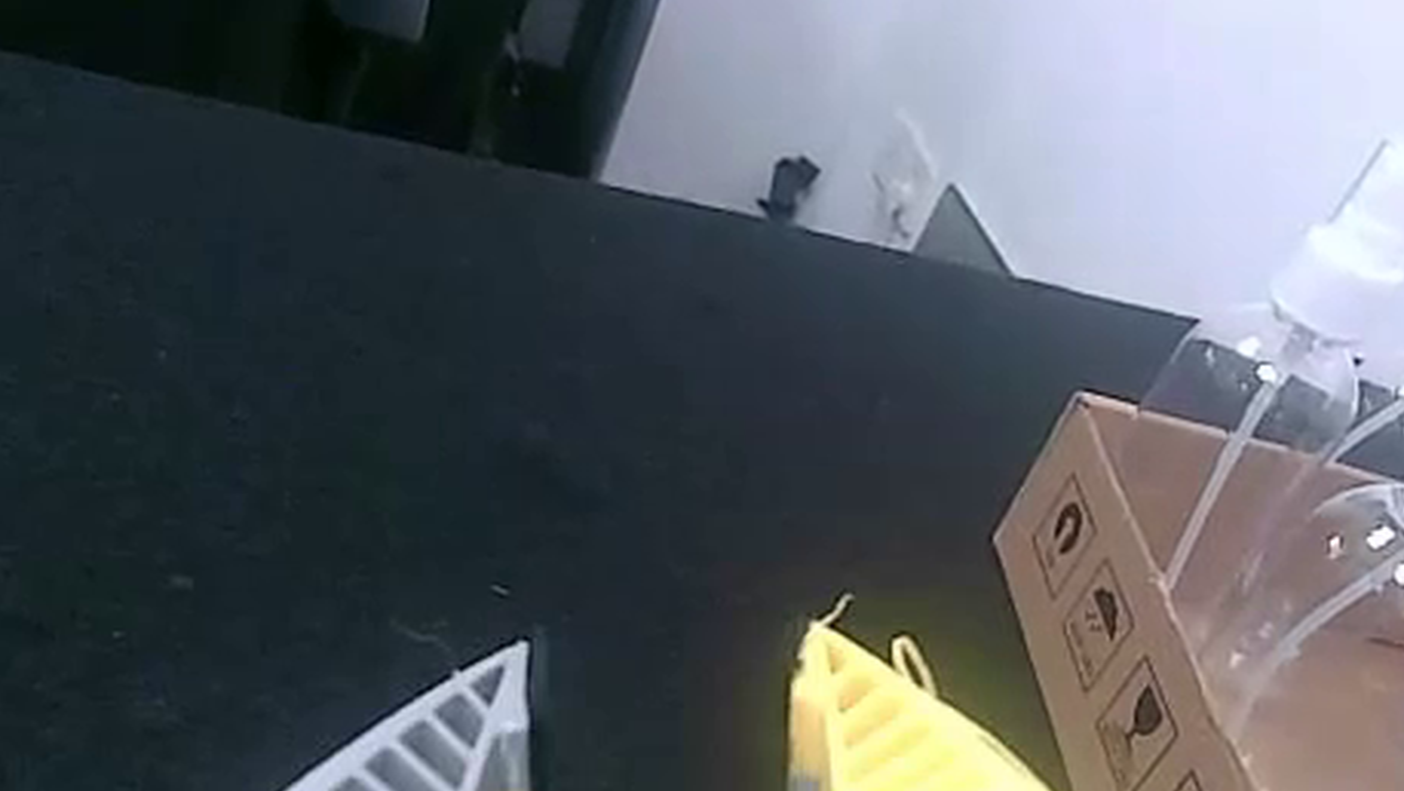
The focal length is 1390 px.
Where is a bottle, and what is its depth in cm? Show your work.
Location: (1267, 372)
Edges: (1209, 319), (1350, 421)
Span in pixels = sqrt((1350 - 1209)**2 + (421 - 319)**2) = 174 px
Real span ~ 3.8 cm
Distance from the camera = focal length * real span / span in pixels = 1390 * 3.8 / 174 = 30.4 cm
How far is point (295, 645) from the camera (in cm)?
27.1
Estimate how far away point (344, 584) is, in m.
0.29
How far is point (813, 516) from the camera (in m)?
0.36
